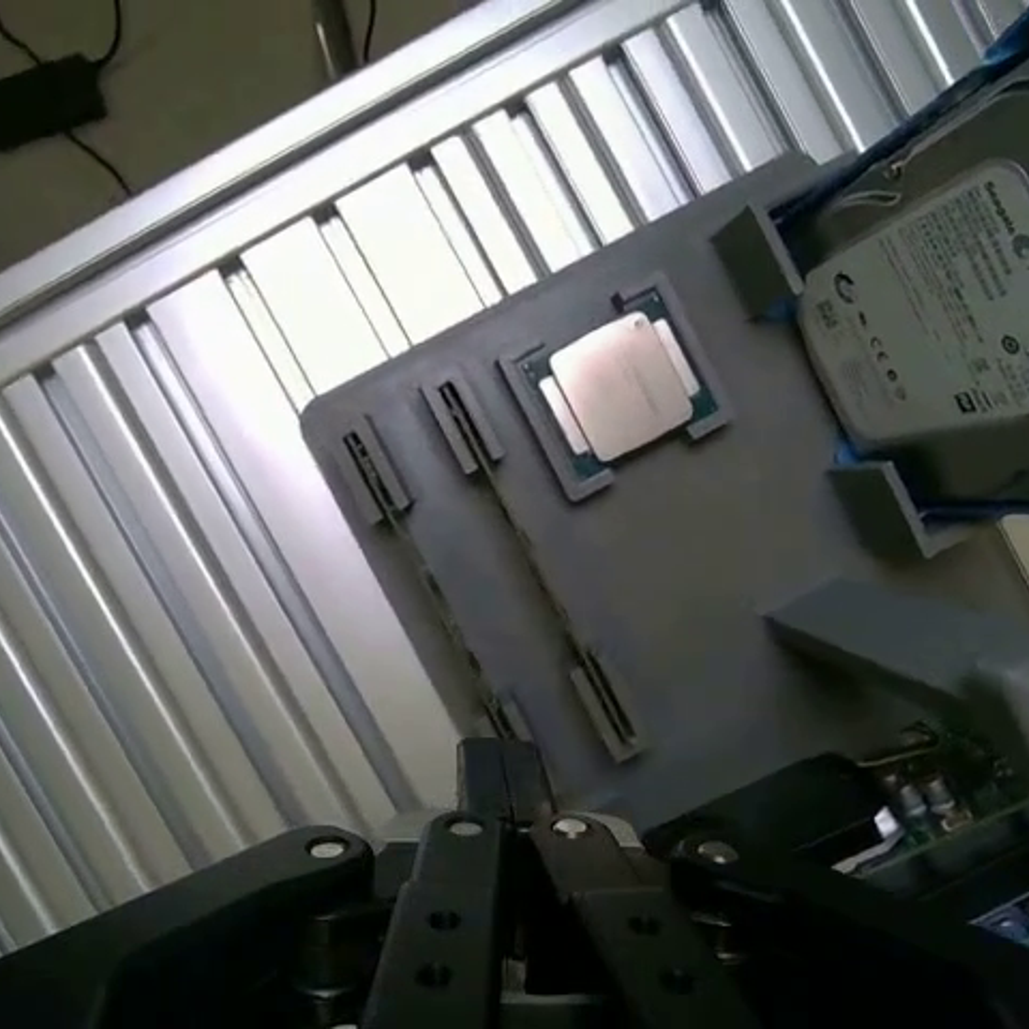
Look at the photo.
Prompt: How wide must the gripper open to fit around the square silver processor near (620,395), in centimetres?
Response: 4.9 centimetres

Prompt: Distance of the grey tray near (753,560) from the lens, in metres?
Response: 0.303 metres

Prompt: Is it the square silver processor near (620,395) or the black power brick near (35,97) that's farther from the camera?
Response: the black power brick

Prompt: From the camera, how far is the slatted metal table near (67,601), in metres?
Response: 0.316 metres

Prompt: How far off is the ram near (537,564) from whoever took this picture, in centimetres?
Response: 30.2 centimetres

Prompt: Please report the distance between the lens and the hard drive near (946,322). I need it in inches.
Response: 8.7 inches

